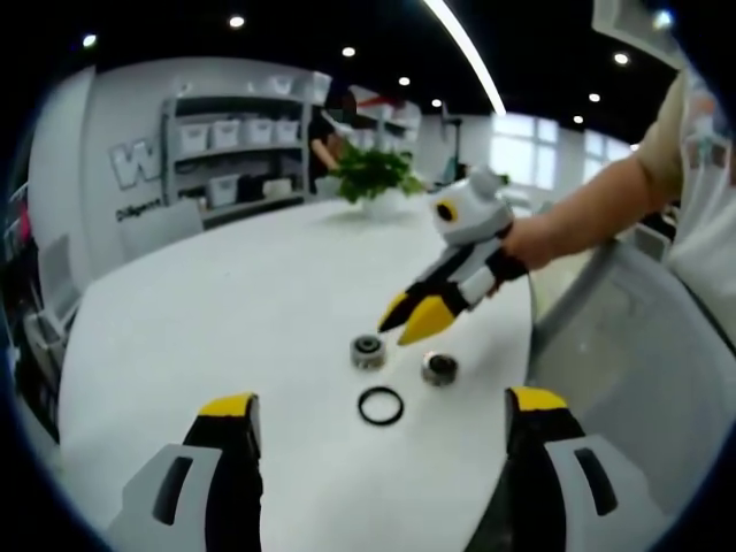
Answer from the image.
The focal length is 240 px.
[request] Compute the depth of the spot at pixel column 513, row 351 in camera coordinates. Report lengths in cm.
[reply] 28.8 cm
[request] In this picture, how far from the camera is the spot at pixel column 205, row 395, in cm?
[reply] 20.8 cm
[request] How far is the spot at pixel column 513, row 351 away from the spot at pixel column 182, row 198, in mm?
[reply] 2693 mm
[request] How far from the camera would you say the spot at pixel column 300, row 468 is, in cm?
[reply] 15.6 cm
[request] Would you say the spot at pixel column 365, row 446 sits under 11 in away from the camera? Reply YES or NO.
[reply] YES
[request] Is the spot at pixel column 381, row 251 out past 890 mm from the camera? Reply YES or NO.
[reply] NO
